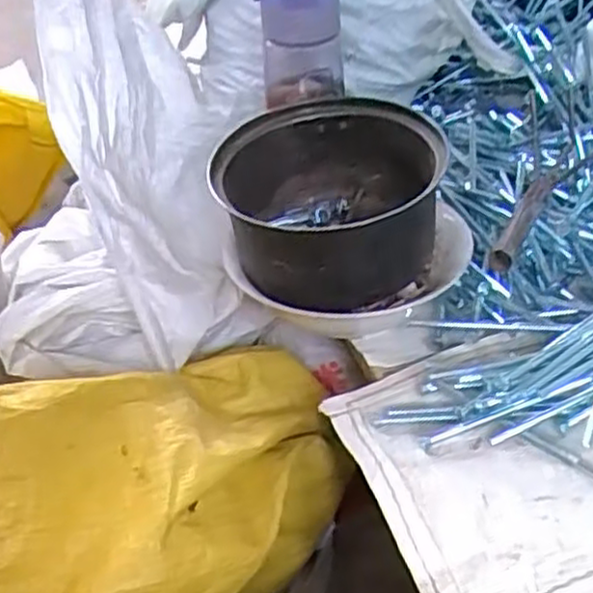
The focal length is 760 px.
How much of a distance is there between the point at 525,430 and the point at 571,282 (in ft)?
0.719

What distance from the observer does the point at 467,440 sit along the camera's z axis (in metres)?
0.503

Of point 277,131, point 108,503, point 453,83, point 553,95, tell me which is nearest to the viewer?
point 108,503

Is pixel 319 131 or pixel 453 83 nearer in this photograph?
pixel 319 131

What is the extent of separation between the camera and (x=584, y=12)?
1058mm

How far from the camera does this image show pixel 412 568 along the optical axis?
41.8 centimetres

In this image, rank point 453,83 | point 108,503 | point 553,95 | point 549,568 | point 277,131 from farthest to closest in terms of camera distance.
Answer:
point 453,83 > point 553,95 > point 277,131 > point 108,503 > point 549,568

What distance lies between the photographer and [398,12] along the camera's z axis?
2.778ft

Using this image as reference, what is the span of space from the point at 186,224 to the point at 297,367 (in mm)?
181

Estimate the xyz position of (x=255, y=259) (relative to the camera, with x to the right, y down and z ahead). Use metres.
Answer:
(-0.030, -0.026, 0.545)

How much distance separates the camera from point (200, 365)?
64.0cm

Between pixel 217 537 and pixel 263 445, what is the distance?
0.078 m

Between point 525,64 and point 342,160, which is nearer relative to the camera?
point 342,160

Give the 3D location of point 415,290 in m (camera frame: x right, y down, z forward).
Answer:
(0.094, -0.005, 0.601)

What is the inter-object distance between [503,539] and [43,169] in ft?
2.288

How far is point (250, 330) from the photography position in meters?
0.725

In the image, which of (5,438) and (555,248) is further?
(555,248)

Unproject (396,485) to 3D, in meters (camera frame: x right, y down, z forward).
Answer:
(0.064, 0.120, 0.475)

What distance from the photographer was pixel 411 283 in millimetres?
596

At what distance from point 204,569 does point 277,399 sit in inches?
7.29

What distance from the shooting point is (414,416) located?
1.744 ft

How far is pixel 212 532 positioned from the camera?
498mm

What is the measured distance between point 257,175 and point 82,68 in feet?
0.547
